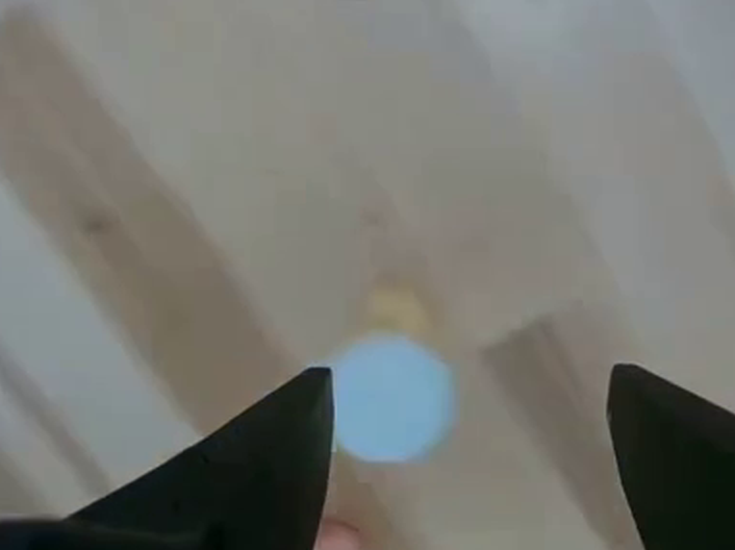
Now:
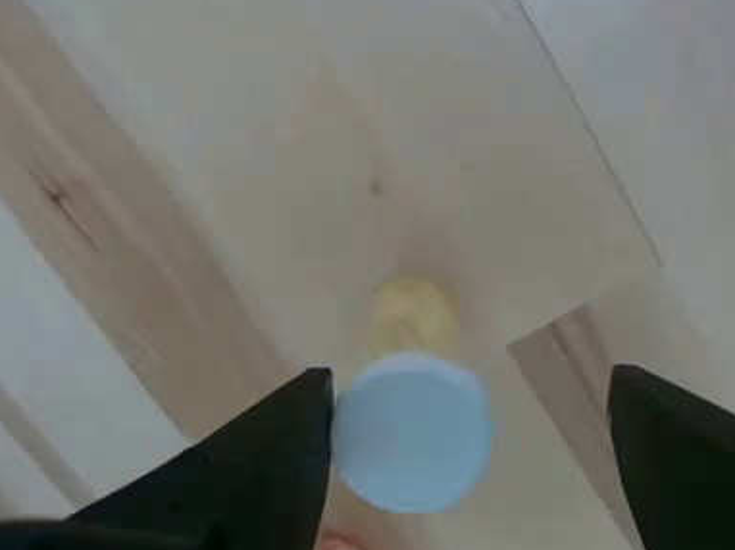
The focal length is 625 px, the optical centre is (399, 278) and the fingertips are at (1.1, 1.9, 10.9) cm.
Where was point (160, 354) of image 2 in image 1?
[180, 357]
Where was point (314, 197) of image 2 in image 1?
[315, 222]
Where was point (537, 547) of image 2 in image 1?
[507, 524]
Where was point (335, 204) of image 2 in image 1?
[332, 229]
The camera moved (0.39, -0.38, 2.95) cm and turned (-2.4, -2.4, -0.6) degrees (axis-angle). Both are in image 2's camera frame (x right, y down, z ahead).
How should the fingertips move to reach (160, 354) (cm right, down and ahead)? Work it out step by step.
In image 1: (180, 357)
Lens distortion: small
Without the rotation = (180, 357) rotated by (2.4, 2.4, 0.6) degrees = (209, 328)
Shift in x = 209 - 160 = 49 px
Pixels from centre = 209 - 399 = -190 px
Depth = (focal length * move right - pixels from centre * move ahead) / shift = (625 * 0.39 - (-190) * 2.95) / 49 = (243.75 - (-560.5)) / 49 = 804.25 / 49 = 16.4 cm
Right of the camera = (x - centre x) * depth / focal length = (160 - 399) * 16.4 / 625 = -6.3 cm
Down from the camera = (y - centre y) * depth / focal length = (354 - 278) * 16.4 / 625 = 2.0 cm
From the fingertips = (right, down, depth) - fingertips = (-6.3, 2.0, 16.4) - (1.1, 1.9, 10.9) = (-7.4, 0.1, 5.5) cm
Between the fingers? no
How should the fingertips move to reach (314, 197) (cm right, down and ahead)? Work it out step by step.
In image 1: (315, 222)
Lens distortion: small
Without the rotation = (315, 222) rotated by (2.4, 2.4, 0.6) degrees = (342, 195)
Shift in x = 342 - 314 = 28 px
Pixels from centre = 342 - 399 = -57 px
Depth = (focal length * move right - pixels from centre * move ahead) / shift = (625 * 0.39 - (-57) * 2.95) / 28 = (243.75 - (-168.15)) / 28 = 411.9 / 28 = 14.7 cm
Right of the camera = (x - centre x) * depth / focal length = (314 - 399) * 14.7 / 625 = -2.0 cm
Down from the camera = (y - centre y) * depth / focal length = (197 - 278) * 14.7 / 625 = -1.9 cm
From the fingertips = (right, down, depth) - fingertips = (-2.0, -1.9, 14.7) - (1.1, 1.9, 10.9) = (-3.1, -3.8, 3.8) cm
Between the fingers? no
